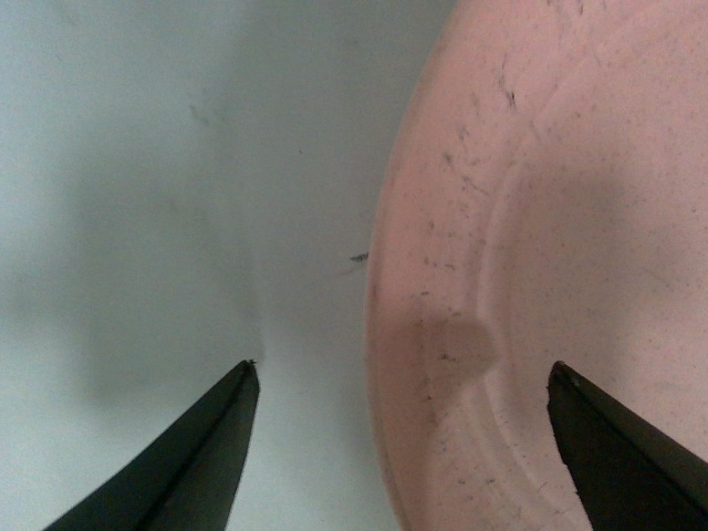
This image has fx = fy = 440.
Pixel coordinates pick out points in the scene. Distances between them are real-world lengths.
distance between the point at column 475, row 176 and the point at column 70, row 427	11 centimeters.
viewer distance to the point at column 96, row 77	10 centimeters.
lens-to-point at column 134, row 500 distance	6 centimeters.
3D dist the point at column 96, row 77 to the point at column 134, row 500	9 centimeters.
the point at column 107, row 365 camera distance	11 centimeters.
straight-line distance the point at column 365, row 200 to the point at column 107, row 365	7 centimeters.
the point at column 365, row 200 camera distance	11 centimeters.
